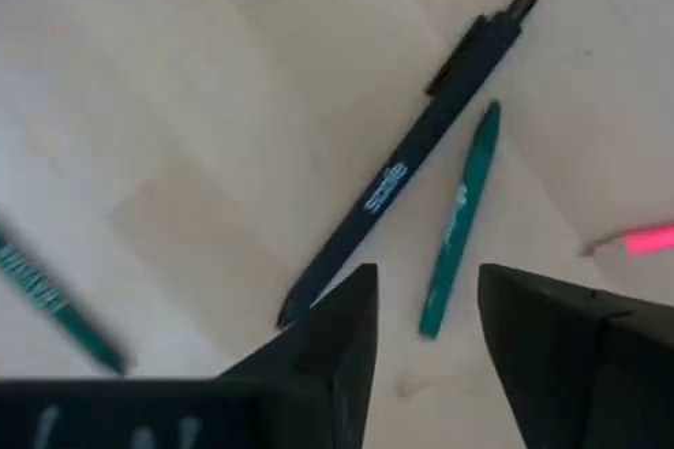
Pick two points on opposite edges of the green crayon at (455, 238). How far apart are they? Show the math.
Actual size ≈ 9.2 cm
Edges: (427, 336), (496, 101)
Size in pixels = √((496 − 427)² + (336 − 101)²) = 245 px
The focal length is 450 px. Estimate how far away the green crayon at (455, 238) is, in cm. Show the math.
Distance = focal length × actual size / size in pixels = 450 × 9.2 / 245 = 16.9 cm
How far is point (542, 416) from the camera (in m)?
0.079
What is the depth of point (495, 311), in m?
0.103
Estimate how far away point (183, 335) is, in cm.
18.8
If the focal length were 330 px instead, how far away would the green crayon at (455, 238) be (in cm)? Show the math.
Distance = focal length × actual size / size in pixels = 330 × 9.2 / 245 = 12.4 cm
